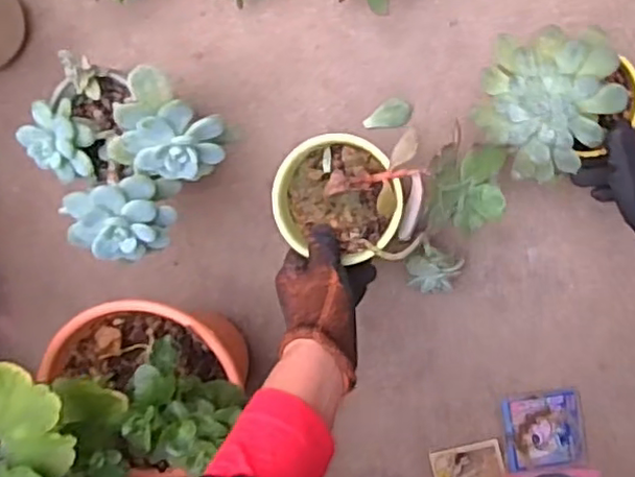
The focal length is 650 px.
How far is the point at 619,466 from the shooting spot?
62.1 centimetres

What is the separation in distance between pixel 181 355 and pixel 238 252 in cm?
13.2

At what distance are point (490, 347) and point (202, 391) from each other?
280mm

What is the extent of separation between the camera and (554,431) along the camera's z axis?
2.032 feet

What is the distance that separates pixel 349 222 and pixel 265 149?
150 mm

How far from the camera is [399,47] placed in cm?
62.4

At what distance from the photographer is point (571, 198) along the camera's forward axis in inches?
23.31

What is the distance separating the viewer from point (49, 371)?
1.963ft

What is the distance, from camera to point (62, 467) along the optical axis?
435mm

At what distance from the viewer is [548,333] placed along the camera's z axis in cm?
61.8

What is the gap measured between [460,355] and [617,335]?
16.1 cm

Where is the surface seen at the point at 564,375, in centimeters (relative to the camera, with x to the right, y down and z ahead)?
(25.3, 14.0, 61.9)

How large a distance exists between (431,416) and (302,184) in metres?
0.280

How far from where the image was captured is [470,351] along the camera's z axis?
2.105 feet

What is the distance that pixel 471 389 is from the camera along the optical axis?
0.644 m

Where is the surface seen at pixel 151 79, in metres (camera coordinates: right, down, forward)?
(-0.112, -0.115, 0.502)

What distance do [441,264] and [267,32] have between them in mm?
281

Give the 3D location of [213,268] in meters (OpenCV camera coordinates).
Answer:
(-0.098, 0.031, 0.699)
